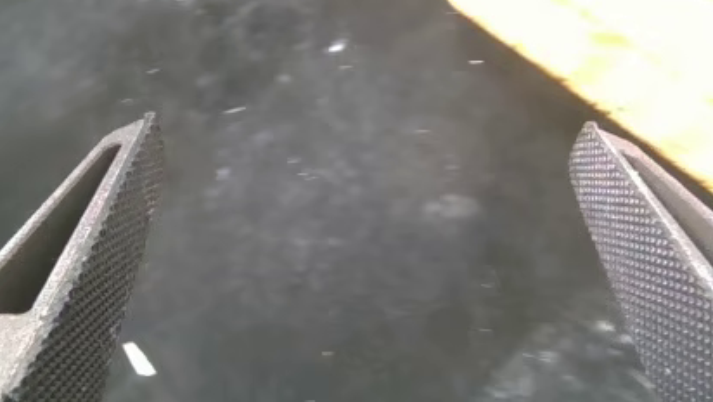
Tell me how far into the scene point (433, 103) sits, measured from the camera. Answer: 0.323 m
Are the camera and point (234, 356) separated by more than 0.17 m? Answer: yes
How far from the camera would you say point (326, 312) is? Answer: 0.290 m
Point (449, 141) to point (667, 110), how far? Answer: 0.105 m
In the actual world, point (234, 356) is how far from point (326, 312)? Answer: 0.052 m
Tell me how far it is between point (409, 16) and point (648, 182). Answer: 0.260 m
